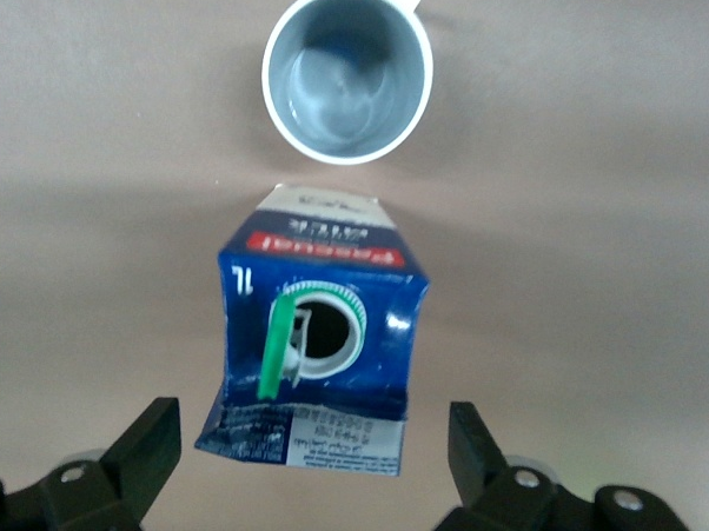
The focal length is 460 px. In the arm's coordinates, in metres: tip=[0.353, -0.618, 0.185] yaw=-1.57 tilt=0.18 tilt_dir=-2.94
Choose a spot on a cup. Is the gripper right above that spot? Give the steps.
Cup: pixel (346, 65)
Going straight down, the gripper lands at: (315, 421)
Error right in the picture ≈ 0.022 m
Error up in the picture ≈ 0.144 m
Picture right, in the arm's axes = (cos(yaw), sin(yaw)) = (cos(-1.57), sin(-1.57)) = (0.001, -1.000)
Picture up, in the arm's axes = (-sin(yaw), cos(yaw)) = (1.000, 0.001)
Move = error right × picture right + error up × picture up = 0.022 × (0.001, -1.000) + 0.144 × (1.000, 0.001) = (0.144, -0.022) m
Target = tip + move = (0.353, -0.618) + (0.144, -0.022) = (0.497, -0.640) m
Distance to move = √(0.144² + (-0.022)²) = 0.146 m
Lined up (within 0.02 m)? 0.146 ≥ 0.02, so no
